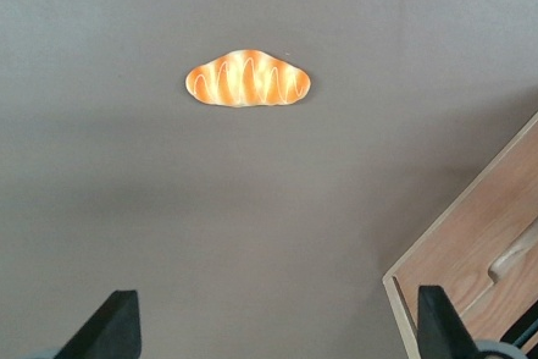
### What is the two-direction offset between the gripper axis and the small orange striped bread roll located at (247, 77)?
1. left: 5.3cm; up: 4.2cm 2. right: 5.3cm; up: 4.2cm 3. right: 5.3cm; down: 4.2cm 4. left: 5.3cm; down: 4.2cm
1.

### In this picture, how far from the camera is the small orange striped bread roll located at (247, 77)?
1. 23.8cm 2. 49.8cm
2.

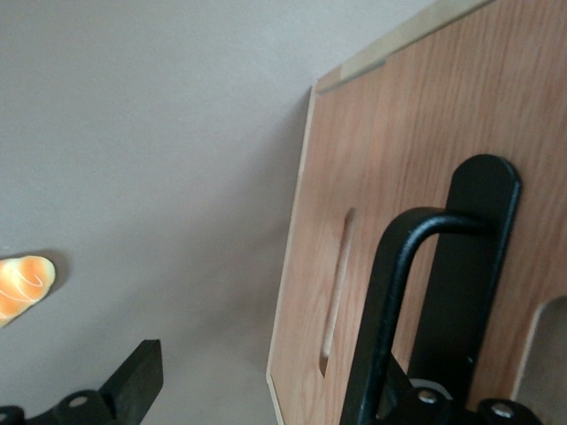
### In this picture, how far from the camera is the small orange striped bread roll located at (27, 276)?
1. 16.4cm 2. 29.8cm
2.

